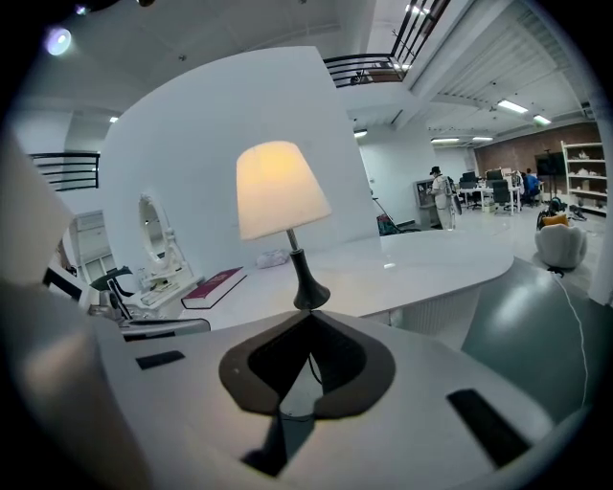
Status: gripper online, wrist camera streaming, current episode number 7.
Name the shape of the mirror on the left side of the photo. Oval
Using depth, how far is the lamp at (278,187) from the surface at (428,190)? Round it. 416 cm.
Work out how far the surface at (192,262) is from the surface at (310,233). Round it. 90 cm.
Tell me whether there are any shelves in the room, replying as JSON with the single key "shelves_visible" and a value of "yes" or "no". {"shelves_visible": "yes"}
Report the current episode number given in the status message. Episode 7
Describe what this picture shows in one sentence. A fisheye view from a gripper shows a lit table lamp with a white shade beside a curved white counter, with a dark red book on the counter and an office area with desks in the background.
